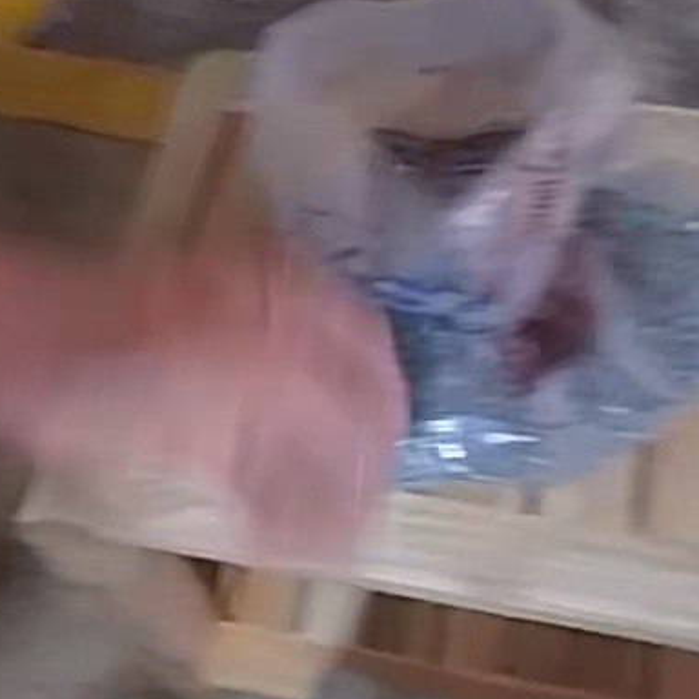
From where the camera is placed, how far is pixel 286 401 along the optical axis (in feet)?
1.240

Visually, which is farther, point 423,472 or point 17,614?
point 17,614

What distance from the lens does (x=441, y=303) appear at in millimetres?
522

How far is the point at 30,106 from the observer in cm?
134.5

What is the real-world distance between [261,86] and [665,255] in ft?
0.847

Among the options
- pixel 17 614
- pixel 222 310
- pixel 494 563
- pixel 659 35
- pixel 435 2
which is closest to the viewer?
pixel 222 310

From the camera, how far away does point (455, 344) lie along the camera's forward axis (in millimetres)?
577

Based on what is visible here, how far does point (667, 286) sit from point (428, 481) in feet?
0.524

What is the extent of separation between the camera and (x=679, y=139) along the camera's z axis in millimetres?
658

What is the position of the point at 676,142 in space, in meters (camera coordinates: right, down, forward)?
(0.181, -0.114, 0.657)

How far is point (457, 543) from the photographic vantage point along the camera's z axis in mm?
567

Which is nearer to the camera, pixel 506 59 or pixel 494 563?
pixel 494 563

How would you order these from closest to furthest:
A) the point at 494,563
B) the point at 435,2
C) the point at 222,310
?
the point at 222,310 < the point at 494,563 < the point at 435,2

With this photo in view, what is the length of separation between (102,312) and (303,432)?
7.2cm

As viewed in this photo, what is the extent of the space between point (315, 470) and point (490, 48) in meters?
0.356

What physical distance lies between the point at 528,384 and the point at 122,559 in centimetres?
24.2

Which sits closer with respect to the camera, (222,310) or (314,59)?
(222,310)

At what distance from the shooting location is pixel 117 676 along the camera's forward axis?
0.985m

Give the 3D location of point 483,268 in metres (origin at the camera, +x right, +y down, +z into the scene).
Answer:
(0.059, -0.036, 0.530)

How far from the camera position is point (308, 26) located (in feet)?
2.219

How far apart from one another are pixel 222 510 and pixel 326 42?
26.9 cm

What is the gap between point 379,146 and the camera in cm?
66.6

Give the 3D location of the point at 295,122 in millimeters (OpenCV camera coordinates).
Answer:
(-31, -130, 691)
